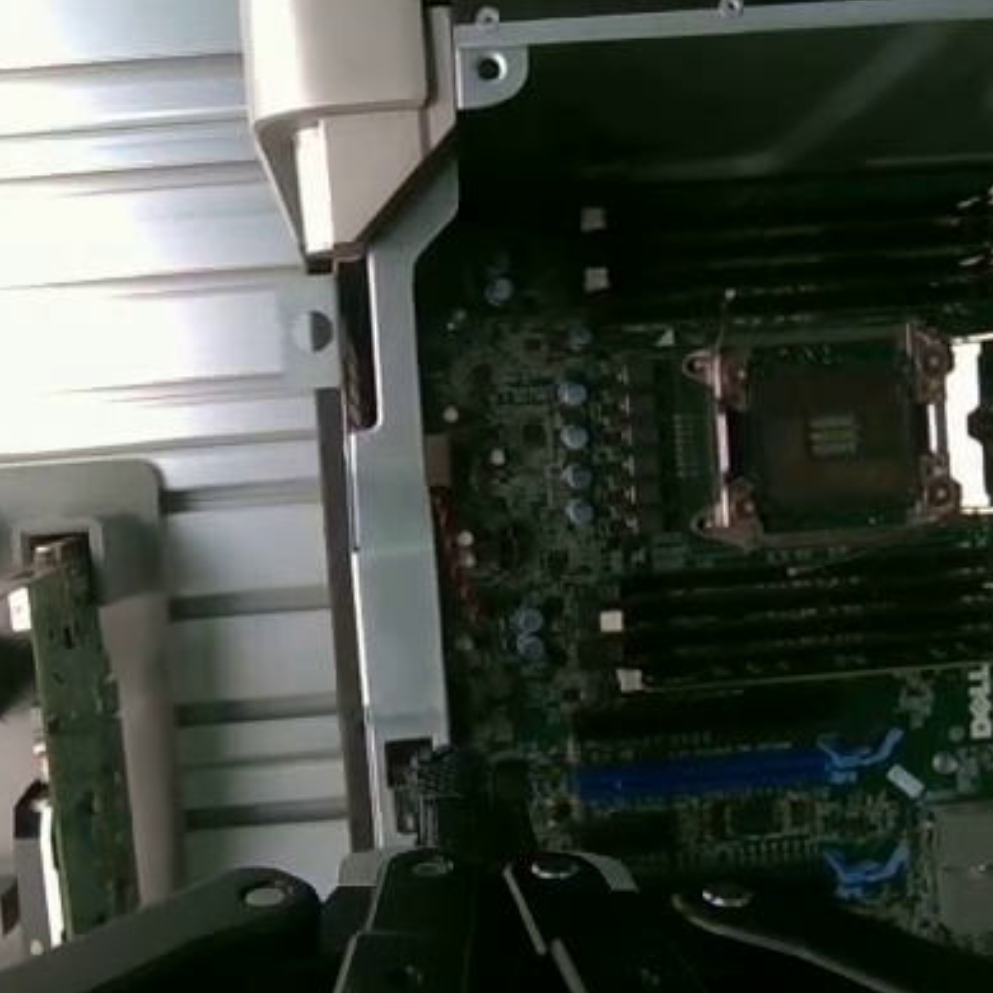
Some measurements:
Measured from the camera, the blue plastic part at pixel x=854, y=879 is 34.8cm away.
